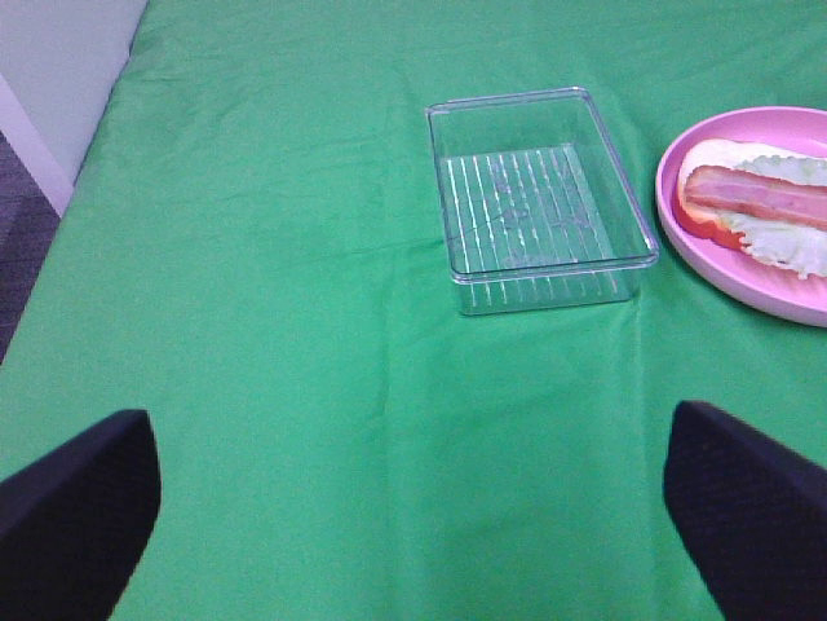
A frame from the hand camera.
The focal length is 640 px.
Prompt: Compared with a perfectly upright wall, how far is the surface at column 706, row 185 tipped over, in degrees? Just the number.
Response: 79

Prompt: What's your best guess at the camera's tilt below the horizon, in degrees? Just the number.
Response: 53

